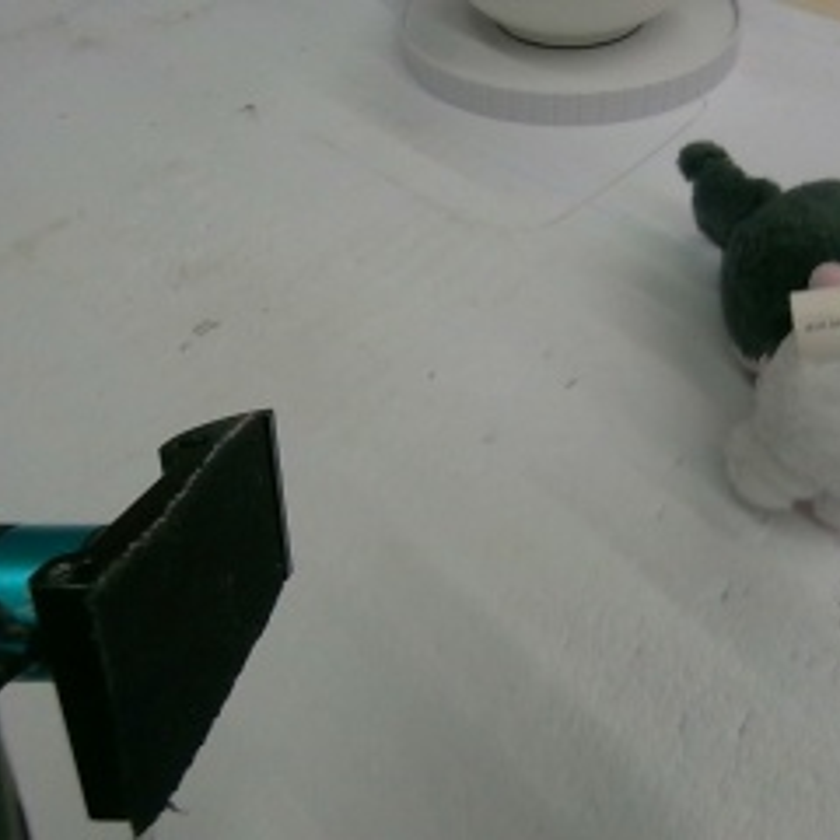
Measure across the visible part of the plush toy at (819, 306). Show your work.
True span ≈ 9.3 cm
Opposite edges: (817, 184), (823, 524)
Span in the image = √((823 - 817)² + (524 - 184)²) = 340 px
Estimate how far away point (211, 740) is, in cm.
17.5
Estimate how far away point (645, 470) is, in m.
0.218
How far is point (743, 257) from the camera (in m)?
0.216
